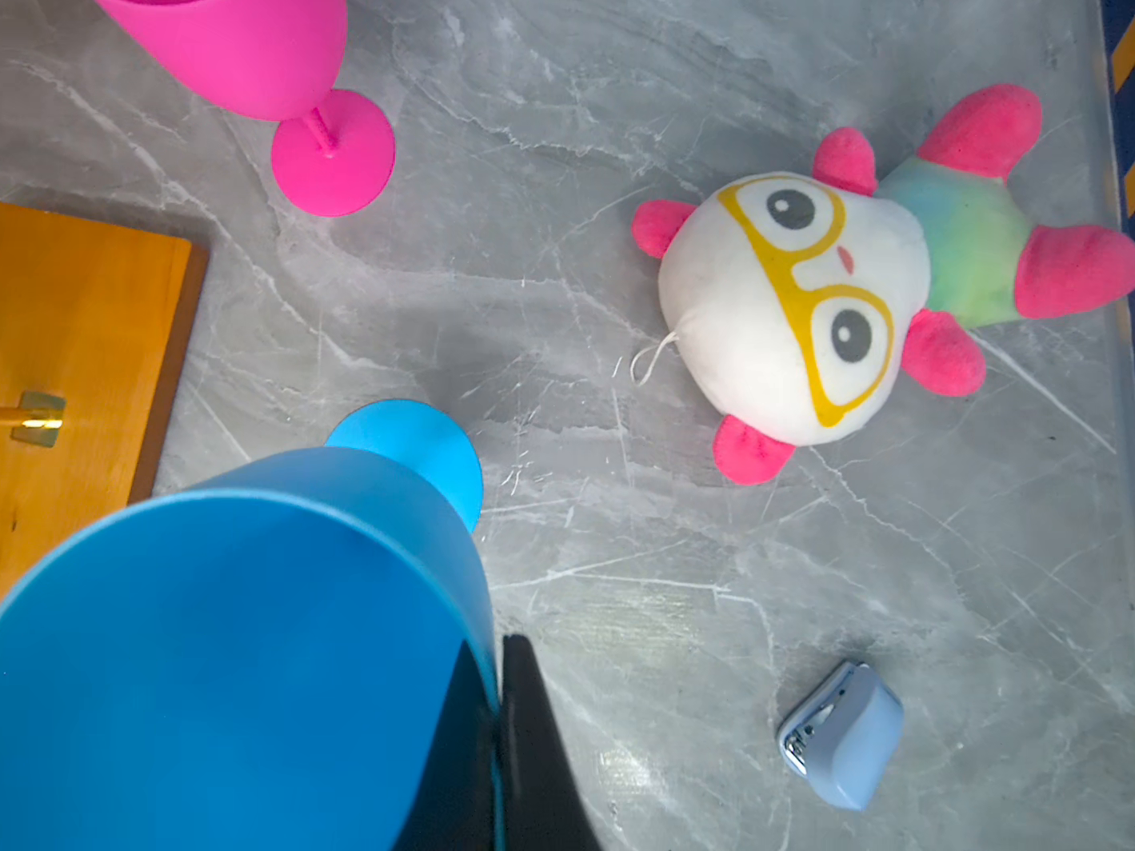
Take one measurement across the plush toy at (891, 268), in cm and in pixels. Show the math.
True span: about 12.6 cm
Edges: (835, 132), (944, 394)
Span in pixels = sqrt((944 - 835)^2 + (394 - 132)^2) = 284 px
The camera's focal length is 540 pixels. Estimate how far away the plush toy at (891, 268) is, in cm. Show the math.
Depth = focal length * true span / span in pixels = 540 * 12.6 / 284 = 24.0 cm
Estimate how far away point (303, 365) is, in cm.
31.3
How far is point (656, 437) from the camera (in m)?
0.304
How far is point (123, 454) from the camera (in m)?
0.289
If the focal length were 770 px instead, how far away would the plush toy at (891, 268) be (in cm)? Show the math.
Depth = focal length * true span / span in pixels = 770 * 12.6 / 284 = 34.2 cm
